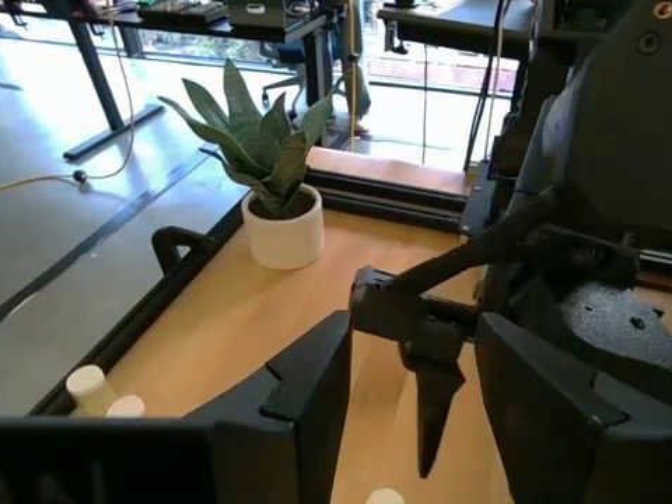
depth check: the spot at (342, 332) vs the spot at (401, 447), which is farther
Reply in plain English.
the spot at (401, 447)
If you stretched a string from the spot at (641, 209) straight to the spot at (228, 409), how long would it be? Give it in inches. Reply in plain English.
Straight line: 4.8 inches.
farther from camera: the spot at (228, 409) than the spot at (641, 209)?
no
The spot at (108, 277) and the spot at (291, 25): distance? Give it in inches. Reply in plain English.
50.5 inches
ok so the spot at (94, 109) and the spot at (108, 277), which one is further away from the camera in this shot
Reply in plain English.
The spot at (94, 109) is the farther one.
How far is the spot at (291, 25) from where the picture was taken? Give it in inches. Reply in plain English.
I'd say 70.2 inches.
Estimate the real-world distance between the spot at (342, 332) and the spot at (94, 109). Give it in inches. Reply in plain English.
The distance is about 153.2 inches.
